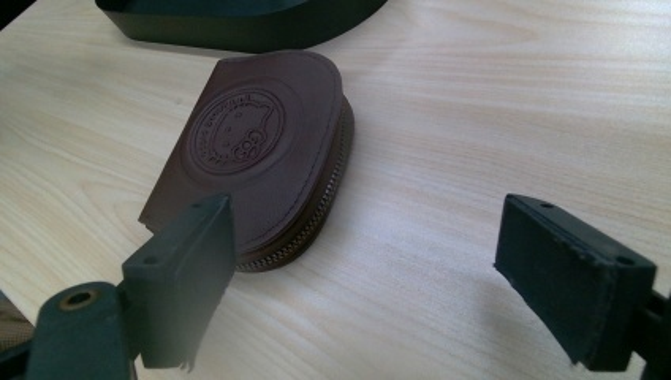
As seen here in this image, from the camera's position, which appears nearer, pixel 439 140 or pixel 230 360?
pixel 230 360

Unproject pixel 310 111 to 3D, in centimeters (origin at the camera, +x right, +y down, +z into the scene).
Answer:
(-1.1, -3.5, 15.4)

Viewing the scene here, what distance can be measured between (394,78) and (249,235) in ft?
0.385

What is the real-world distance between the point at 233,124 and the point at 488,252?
125 mm

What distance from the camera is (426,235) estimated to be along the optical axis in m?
0.141

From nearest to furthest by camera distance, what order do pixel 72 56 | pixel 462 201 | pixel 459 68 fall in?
1. pixel 462 201
2. pixel 459 68
3. pixel 72 56

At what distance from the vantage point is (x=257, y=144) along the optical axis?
154 millimetres

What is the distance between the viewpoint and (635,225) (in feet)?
0.395

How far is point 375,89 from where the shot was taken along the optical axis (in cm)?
19.0

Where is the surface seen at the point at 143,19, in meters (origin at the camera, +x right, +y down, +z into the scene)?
(-0.151, -0.134, 0.270)

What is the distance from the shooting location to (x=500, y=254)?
0.097 m

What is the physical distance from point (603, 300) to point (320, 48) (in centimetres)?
20.4

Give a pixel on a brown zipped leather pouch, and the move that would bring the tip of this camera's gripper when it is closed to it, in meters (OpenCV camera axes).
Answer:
(253, 143), offset (-0.045, -0.027, 0.043)

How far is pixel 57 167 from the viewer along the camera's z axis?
244mm

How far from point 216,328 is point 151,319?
91 millimetres

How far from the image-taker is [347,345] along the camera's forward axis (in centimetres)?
12.9

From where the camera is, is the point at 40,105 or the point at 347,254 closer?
the point at 347,254

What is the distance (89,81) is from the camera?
0.971 feet
